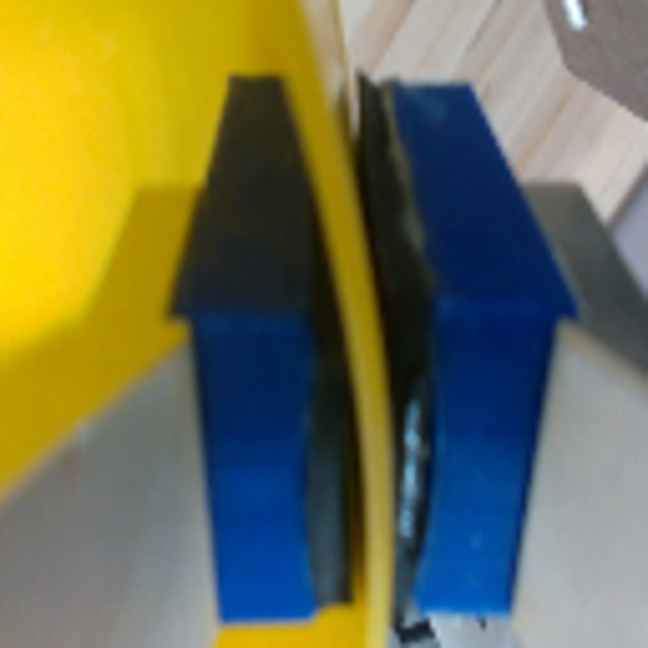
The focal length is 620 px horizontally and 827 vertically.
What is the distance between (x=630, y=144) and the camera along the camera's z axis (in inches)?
30.06

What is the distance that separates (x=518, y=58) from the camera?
678mm

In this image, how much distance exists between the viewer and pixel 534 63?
0.686 meters

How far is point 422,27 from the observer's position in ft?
2.072

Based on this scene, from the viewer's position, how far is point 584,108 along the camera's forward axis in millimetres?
725

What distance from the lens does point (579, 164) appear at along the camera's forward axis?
2.453ft

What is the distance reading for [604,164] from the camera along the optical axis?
2.494ft

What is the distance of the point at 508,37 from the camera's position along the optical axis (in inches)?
26.24

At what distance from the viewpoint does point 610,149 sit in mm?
755
